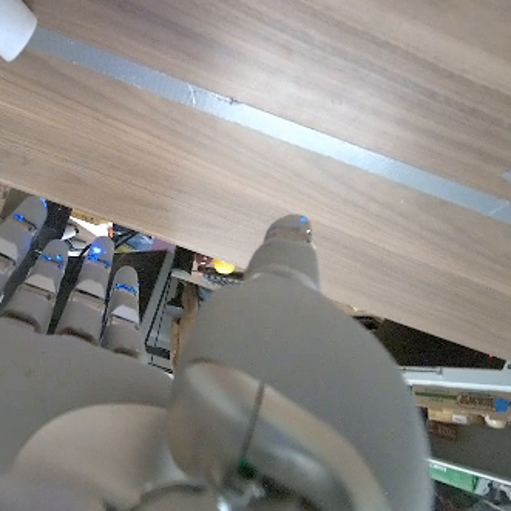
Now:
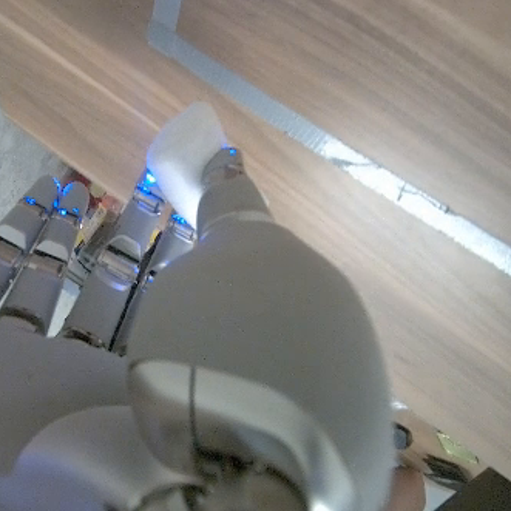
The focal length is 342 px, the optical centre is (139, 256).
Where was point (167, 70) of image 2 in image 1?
out of view
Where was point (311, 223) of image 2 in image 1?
[143, 146]
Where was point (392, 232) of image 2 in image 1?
[205, 134]
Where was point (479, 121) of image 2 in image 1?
[207, 2]
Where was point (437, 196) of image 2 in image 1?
[217, 88]
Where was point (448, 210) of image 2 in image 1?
[232, 99]
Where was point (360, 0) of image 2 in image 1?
out of view
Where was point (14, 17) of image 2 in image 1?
out of view
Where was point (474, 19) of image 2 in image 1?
out of view
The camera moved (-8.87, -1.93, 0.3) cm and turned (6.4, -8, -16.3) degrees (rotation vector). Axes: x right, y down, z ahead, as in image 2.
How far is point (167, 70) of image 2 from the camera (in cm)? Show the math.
In image 1: out of view, so can't triangulate
Depth ≈ 27.9 cm
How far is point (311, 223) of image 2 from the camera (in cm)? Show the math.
In image 1: (143, 146)
Lens distortion: small, but non-square pixels can throw off triangulation
Depth ≈ 31.3 cm
